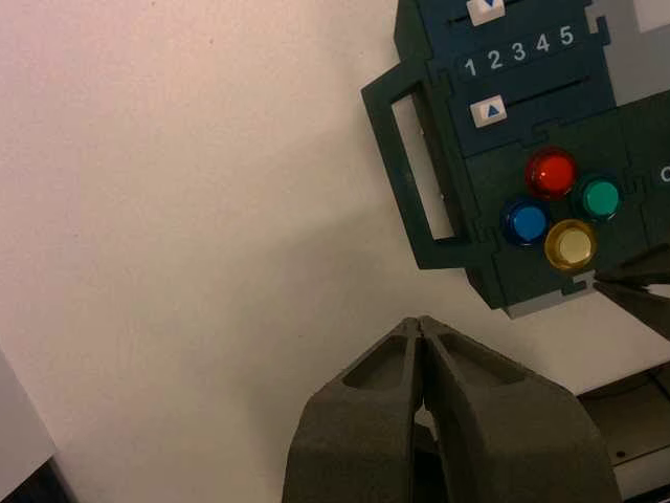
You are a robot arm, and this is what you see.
what depth is the yellow button @ column 571, row 244 at
(Unit: centimetres) No need to be exact. Answer in a sentence.
Answer:
It's roughly 28 centimeters from the lens.
Tell me how wide the yellow button @ column 571, row 244 is. (Unit: centimetres) No need to be exact. Tell me briefly.
Answer:
Approximately 3 centimeters.
